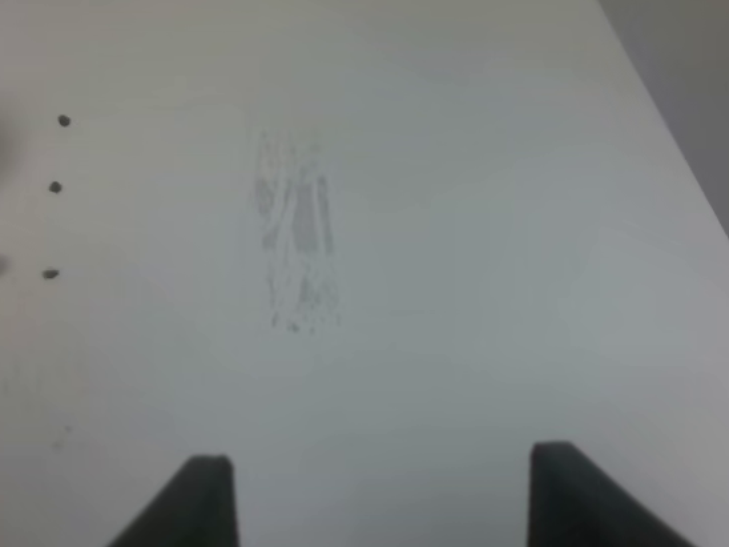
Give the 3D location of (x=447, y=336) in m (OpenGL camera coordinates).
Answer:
(0.045, -0.034, -0.438)

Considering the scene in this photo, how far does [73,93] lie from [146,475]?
296mm

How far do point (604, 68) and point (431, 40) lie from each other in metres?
0.130

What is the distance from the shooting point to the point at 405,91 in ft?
1.896

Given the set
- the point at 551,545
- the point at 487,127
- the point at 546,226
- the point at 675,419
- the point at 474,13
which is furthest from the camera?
the point at 474,13

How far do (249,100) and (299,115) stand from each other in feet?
0.124

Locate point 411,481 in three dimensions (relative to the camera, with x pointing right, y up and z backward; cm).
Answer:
(2.2, -9.7, -38.1)

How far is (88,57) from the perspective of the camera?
577mm

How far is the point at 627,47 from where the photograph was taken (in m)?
0.667

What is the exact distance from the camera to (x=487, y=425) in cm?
40.4

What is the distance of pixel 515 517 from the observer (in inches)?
14.70

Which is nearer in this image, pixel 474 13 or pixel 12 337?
pixel 12 337

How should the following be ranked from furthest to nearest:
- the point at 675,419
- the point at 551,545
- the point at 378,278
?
1. the point at 378,278
2. the point at 675,419
3. the point at 551,545

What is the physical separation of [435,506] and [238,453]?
0.312ft

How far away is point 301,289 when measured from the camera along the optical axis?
0.452 meters

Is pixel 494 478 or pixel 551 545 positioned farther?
pixel 494 478

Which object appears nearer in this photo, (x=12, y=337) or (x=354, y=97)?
(x=12, y=337)

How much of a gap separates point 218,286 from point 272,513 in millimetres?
137

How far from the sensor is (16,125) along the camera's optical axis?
0.526 metres

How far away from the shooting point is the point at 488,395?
16.35 inches

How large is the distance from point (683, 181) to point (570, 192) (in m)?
0.078

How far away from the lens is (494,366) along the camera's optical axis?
427mm

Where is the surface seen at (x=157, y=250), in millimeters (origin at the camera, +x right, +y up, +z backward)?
(-119, 13, -465)
